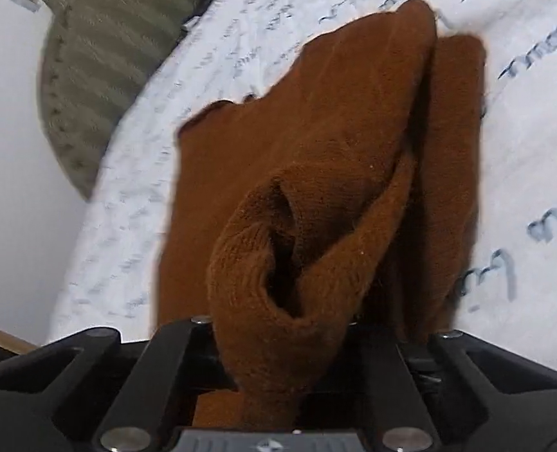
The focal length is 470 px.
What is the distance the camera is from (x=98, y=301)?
20.10 inches

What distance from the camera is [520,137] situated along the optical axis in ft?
0.493

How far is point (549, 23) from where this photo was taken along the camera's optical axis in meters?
0.152

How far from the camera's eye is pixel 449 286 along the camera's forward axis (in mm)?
145

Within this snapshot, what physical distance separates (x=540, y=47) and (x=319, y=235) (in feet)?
0.398

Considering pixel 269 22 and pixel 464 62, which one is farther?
pixel 269 22

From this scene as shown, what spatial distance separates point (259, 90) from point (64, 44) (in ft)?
3.024

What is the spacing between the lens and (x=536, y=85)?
0.493 feet

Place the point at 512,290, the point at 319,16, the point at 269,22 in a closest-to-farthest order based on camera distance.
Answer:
1. the point at 512,290
2. the point at 319,16
3. the point at 269,22

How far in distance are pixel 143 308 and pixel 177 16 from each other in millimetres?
998

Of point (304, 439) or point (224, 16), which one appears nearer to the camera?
point (304, 439)

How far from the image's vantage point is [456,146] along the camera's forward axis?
165 millimetres

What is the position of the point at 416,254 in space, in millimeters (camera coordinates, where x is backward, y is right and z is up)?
(-153, 45, -10)

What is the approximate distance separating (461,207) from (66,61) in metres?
1.173

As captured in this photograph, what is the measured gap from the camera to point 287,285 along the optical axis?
0.105 m

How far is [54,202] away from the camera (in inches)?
46.40

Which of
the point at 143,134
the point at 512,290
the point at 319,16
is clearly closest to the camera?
the point at 512,290

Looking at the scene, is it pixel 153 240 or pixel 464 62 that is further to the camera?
pixel 153 240

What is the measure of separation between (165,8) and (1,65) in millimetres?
467

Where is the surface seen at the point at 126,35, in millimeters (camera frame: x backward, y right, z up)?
(-1119, -392, 487)

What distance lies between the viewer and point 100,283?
21.29 inches

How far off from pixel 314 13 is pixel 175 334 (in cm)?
34.0

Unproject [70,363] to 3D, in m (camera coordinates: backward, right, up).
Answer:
(-0.076, -0.036, -0.025)
